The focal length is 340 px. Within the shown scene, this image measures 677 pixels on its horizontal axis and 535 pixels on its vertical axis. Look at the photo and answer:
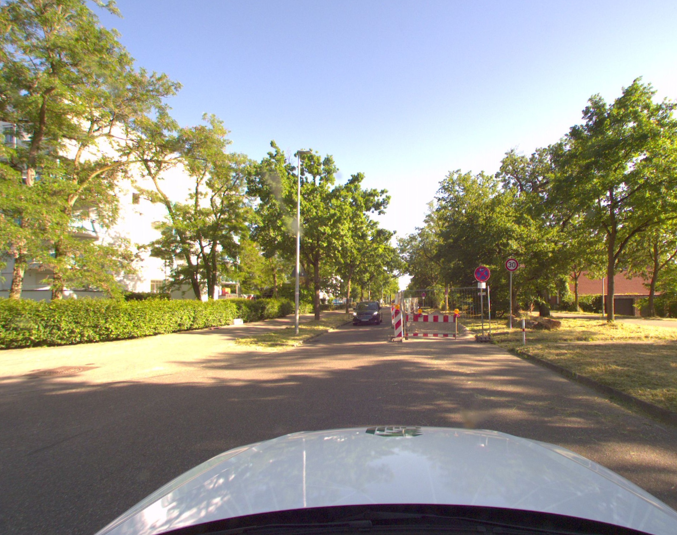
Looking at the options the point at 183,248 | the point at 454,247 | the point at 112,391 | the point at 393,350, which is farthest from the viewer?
the point at 183,248

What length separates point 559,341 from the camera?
10976 millimetres

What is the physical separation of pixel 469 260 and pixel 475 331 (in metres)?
10.3

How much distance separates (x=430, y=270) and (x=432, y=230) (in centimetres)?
760

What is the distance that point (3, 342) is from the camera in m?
12.0

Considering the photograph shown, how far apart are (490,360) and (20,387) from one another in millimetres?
10219

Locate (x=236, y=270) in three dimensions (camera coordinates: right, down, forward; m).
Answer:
(-8.11, 0.35, 29.58)

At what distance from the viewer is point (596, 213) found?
13.5 m

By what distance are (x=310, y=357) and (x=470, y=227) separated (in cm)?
1495

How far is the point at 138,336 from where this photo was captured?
15006mm

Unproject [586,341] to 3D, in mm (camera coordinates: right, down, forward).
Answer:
(8890, 2554, 10726)

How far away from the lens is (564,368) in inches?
249

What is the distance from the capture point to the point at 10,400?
21.6 feet

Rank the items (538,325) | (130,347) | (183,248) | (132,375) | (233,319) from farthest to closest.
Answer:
(183,248), (233,319), (538,325), (130,347), (132,375)

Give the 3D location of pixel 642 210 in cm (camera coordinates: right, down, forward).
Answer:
(1498, -285, 1488)

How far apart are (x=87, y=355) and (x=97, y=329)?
2474 millimetres

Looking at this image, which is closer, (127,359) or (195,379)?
(195,379)

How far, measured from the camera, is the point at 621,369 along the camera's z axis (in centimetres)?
549

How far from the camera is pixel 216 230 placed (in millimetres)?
26135

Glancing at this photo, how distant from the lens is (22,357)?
11043mm

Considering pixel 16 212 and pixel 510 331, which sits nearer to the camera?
pixel 510 331

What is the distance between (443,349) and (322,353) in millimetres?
3851

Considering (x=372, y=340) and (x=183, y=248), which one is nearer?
(x=372, y=340)
